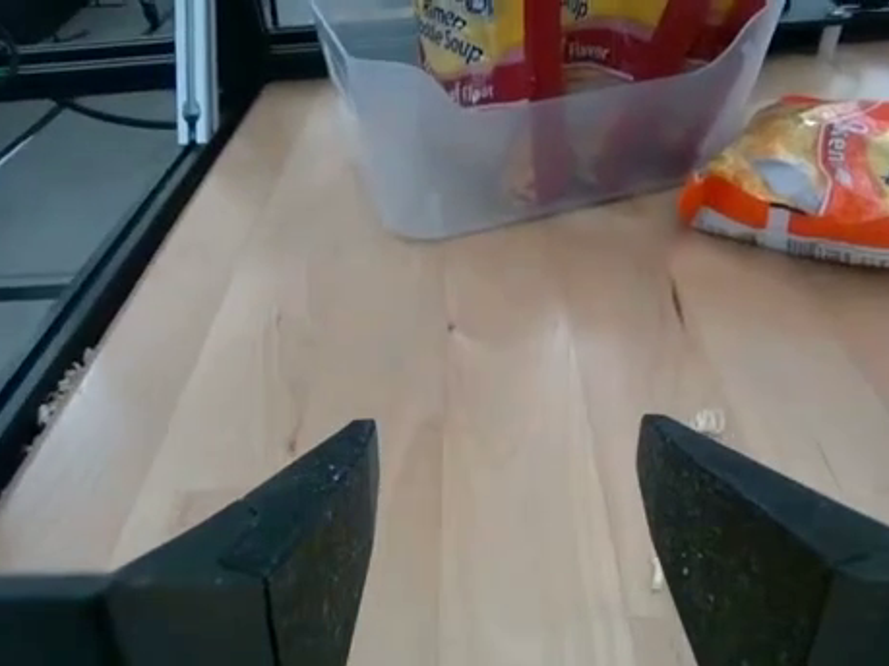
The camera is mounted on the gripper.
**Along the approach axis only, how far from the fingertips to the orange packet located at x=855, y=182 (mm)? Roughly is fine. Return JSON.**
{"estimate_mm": 161}

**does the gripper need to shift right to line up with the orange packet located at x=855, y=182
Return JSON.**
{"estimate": true}

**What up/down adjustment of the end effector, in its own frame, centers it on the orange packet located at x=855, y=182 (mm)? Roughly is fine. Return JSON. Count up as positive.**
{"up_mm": 30}

